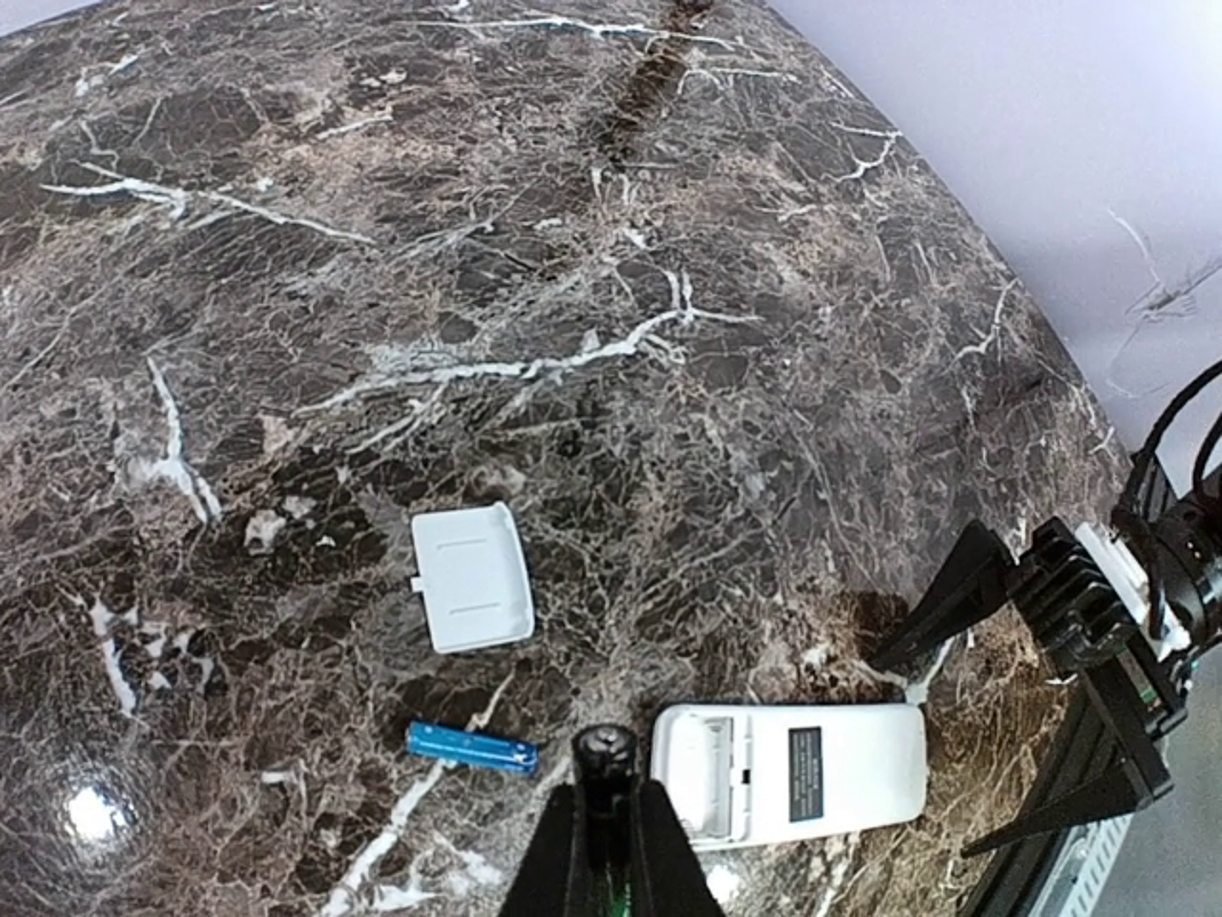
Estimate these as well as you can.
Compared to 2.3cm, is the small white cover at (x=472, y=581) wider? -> Yes
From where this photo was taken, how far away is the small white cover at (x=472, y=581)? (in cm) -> 22.2cm
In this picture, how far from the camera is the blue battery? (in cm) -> 18.9cm
